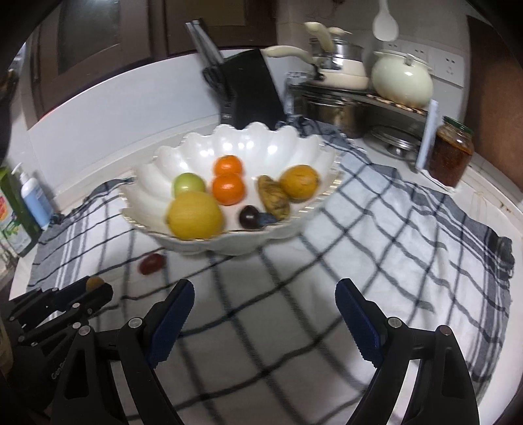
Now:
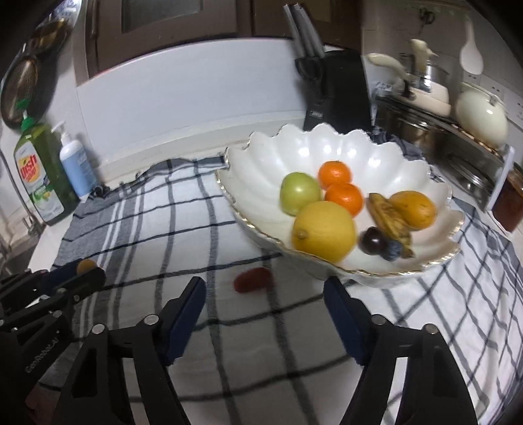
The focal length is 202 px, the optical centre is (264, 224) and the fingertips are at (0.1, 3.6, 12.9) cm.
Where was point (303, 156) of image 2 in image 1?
[204, 157]
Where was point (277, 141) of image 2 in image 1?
[180, 149]
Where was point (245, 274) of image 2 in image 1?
[145, 261]
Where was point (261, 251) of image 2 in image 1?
[159, 242]
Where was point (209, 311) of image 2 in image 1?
[123, 290]
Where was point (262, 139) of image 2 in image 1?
[168, 151]
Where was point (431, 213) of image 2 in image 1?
[311, 180]
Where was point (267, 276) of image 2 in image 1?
[163, 260]
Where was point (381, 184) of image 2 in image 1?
[278, 166]
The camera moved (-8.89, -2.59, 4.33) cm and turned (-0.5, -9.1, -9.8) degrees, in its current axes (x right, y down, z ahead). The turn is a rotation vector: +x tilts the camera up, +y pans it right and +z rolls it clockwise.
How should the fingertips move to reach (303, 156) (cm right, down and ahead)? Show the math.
Same point in image 1: (204, 157)
Lens distortion: too large to triangulate
Estimated depth: about 30.1 cm
Right of the camera: about 6.2 cm
Down from the camera: about -10.8 cm
From the fingertips = (right, down, depth) - fingertips = (6.2, -10.8, 30.1) - (0.1, 3.6, 12.9) = (6.1, -14.4, 17.2) cm
Would the fingertips close on that exact spot? no
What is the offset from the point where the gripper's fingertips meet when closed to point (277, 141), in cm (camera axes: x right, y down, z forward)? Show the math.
Same point in image 1: (180, 149)
Lens distortion: too large to triangulate
Estimated depth: about 28.9 cm
Right of the camera: about 1.9 cm
Down from the camera: about -12.7 cm
From the fingertips = (right, down, depth) - fingertips = (1.9, -12.7, 28.9) - (0.1, 3.6, 12.9) = (1.8, -16.3, 16.0) cm
Would the fingertips close on that exact spot? no
